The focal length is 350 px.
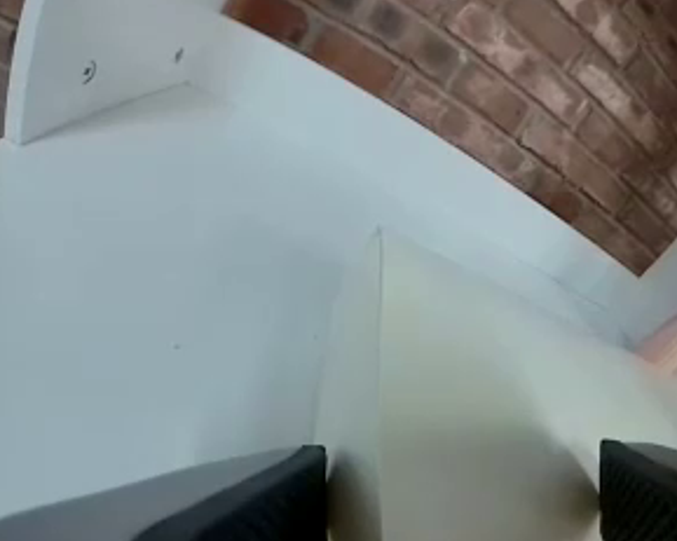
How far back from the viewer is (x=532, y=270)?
438 mm

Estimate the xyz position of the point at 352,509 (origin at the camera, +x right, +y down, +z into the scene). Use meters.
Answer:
(0.000, 0.073, 0.099)

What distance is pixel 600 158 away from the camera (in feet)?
1.398

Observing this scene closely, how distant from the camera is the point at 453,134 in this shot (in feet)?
1.464

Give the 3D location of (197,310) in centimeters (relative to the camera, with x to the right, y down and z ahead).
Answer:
(-7.1, 2.0, 18.5)

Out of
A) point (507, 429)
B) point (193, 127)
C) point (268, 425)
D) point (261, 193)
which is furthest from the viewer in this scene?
point (193, 127)

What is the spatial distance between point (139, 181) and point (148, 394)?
144mm

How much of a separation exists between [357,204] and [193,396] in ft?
0.787

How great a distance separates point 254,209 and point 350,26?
11.22 inches

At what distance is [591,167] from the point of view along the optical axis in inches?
17.19

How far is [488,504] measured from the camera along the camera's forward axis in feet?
0.298

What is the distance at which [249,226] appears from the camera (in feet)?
0.824

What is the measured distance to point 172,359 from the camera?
15.9cm

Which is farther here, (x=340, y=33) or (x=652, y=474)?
(x=340, y=33)

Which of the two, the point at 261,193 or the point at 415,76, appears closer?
the point at 261,193

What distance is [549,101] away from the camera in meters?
0.398

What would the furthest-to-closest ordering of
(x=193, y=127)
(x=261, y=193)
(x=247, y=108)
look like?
(x=247, y=108) > (x=193, y=127) > (x=261, y=193)

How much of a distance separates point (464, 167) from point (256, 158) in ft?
0.773

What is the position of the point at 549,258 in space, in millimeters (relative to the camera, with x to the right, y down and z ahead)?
(298, -17, 445)

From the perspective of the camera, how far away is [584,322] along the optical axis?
390 mm

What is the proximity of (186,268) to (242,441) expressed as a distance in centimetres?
9.8

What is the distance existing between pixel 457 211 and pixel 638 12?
38.8 centimetres

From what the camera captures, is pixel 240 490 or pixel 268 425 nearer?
pixel 240 490
